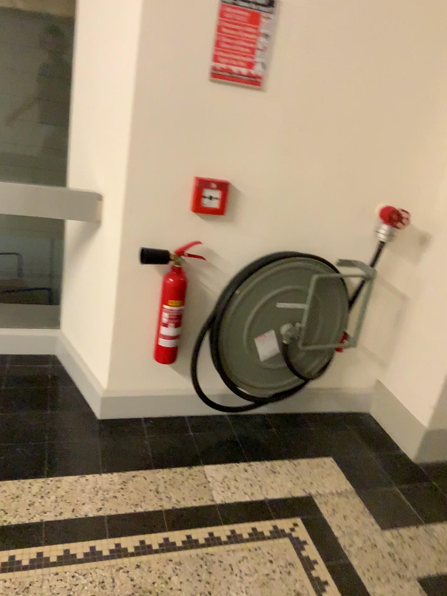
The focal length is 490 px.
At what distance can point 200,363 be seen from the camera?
228 centimetres

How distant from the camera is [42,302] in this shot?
8.98 feet

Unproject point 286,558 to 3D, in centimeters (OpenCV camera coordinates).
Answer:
(21, 88, 166)

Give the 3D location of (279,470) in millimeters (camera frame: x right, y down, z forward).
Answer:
(230, 730, 2072)

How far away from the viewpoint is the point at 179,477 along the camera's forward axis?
1.93 metres

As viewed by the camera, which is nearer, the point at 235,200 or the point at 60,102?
the point at 235,200

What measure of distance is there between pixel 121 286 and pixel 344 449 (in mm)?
1251

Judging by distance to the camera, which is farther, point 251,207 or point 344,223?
point 344,223

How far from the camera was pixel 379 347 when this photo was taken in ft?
8.20

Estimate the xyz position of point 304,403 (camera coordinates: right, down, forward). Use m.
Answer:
(0.41, 0.54, 2.52)

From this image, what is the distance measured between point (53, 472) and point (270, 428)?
0.98 metres

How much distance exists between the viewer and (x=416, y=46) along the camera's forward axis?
1.97 metres

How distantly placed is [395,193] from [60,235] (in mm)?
1599

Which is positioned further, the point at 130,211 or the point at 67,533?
the point at 130,211

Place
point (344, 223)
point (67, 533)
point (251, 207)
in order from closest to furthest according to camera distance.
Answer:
point (67, 533)
point (251, 207)
point (344, 223)

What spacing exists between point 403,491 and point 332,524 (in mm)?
416

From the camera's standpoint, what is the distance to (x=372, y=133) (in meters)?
2.06

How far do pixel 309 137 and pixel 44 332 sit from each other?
166 centimetres

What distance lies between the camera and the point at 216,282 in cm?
211

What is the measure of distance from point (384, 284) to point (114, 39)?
5.22 ft

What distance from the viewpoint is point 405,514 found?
1.95 meters

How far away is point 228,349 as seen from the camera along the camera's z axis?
206 centimetres

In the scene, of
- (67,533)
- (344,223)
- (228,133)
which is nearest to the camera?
(67,533)
